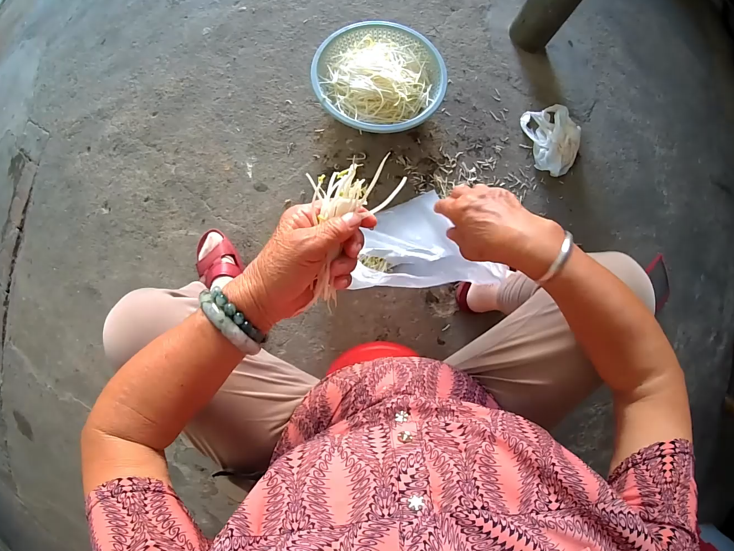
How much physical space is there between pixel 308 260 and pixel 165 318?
0.552ft

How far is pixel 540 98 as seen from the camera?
0.75m

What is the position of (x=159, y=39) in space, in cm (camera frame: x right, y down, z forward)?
(-62.9, -74.1, 72.4)

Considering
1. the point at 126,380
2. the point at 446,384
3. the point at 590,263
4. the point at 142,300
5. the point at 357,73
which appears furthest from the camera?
the point at 357,73

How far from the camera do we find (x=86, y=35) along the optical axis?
0.74m

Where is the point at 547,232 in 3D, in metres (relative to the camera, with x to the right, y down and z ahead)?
(0.174, -0.038, 0.291)

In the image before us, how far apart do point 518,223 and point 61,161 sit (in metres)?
1.28

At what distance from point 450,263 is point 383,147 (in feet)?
1.05

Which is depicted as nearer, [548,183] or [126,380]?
[126,380]

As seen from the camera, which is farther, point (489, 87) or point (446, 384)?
point (489, 87)

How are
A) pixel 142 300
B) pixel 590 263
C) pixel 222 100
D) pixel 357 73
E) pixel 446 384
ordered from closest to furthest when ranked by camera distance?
pixel 590 263
pixel 142 300
pixel 446 384
pixel 357 73
pixel 222 100

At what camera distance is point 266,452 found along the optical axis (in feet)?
1.17

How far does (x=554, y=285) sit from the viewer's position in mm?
286

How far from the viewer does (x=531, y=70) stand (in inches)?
28.81

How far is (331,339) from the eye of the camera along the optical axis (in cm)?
74.6

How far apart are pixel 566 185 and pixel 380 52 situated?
0.56 metres

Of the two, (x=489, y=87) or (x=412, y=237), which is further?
(x=489, y=87)

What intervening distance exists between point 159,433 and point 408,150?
71.1 centimetres

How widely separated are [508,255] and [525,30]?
2.461ft

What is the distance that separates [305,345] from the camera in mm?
745

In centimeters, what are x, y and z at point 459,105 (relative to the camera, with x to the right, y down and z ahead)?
(23.4, -40.4, 73.3)

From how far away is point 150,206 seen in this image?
2.425 ft

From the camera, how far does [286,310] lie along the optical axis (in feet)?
0.92
